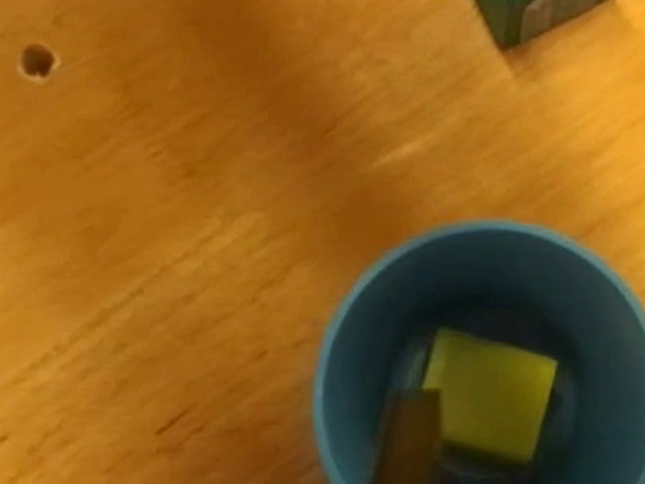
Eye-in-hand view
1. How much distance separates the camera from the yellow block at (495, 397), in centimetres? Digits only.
27.6
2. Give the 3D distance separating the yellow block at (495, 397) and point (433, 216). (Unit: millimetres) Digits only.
69
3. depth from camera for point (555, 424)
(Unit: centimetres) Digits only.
29.7
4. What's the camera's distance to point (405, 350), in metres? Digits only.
0.295
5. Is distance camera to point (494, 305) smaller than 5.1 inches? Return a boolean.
False
